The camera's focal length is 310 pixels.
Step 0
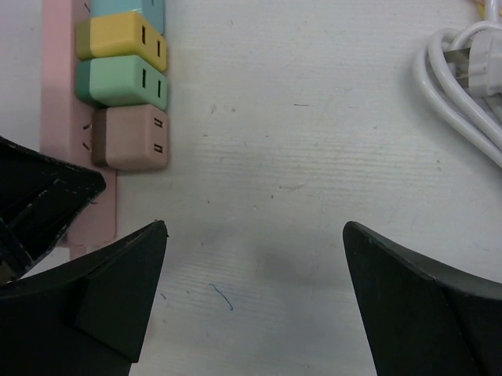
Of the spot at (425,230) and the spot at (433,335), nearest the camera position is the spot at (433,335).
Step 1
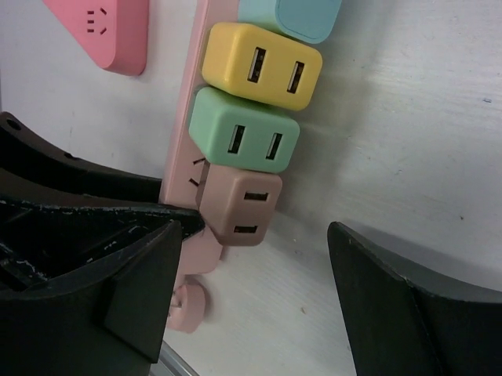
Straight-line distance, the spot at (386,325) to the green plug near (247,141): 8.2 cm.
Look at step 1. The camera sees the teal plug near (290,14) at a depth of 11.7 cm.
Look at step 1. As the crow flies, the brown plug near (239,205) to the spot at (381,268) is 6.9 cm.
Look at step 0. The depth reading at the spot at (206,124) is 22.4 cm.
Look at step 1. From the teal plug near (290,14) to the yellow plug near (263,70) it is 2.4 cm.
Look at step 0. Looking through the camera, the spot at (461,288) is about 6.8 cm away.
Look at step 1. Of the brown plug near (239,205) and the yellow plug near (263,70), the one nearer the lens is the yellow plug.
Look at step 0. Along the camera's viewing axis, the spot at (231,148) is 22.0 cm out.
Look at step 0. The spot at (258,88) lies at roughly 21.8 cm from the camera.
